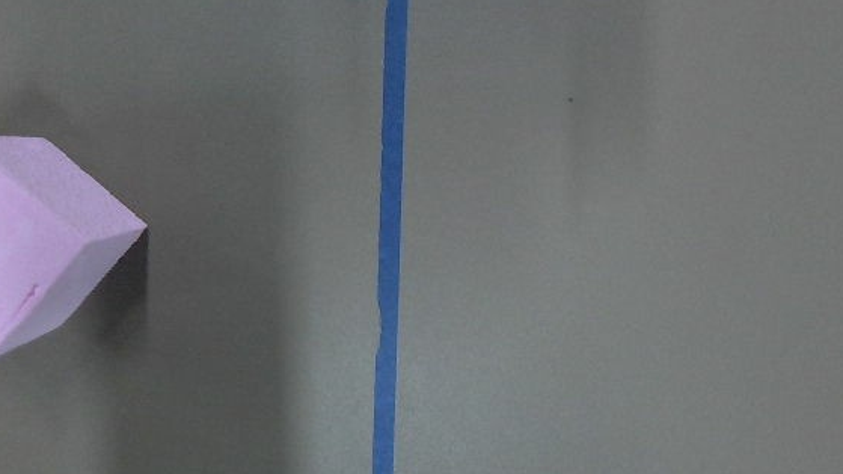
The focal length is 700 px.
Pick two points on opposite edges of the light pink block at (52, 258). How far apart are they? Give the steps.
Physical size ≈ 8.0 cm
Opposite edges: (52, 145), (52, 329)
Apparent size = 329 - 145 = 184 px
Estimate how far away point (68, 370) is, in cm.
32.2
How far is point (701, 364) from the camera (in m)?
0.34
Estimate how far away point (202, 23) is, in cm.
31.0
